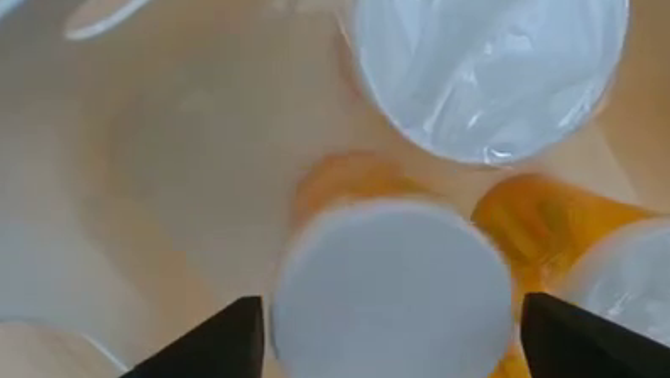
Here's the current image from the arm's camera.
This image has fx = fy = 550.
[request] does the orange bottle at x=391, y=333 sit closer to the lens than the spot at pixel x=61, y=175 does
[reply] yes
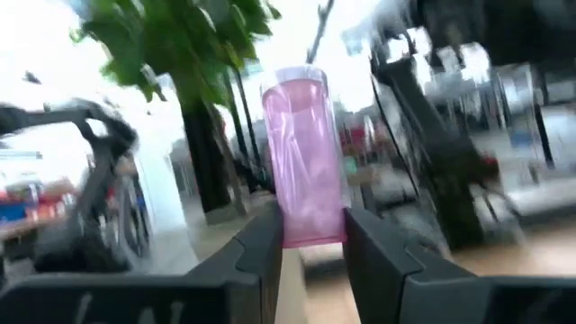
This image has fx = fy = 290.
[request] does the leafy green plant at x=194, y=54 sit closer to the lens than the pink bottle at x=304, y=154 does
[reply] no
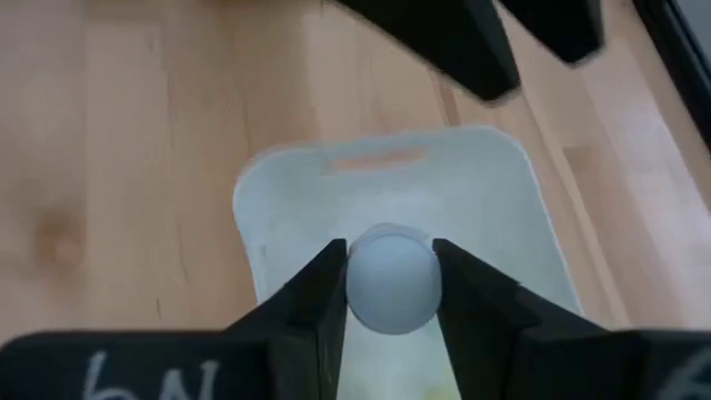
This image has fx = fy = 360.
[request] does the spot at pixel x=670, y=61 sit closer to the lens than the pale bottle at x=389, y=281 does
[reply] no
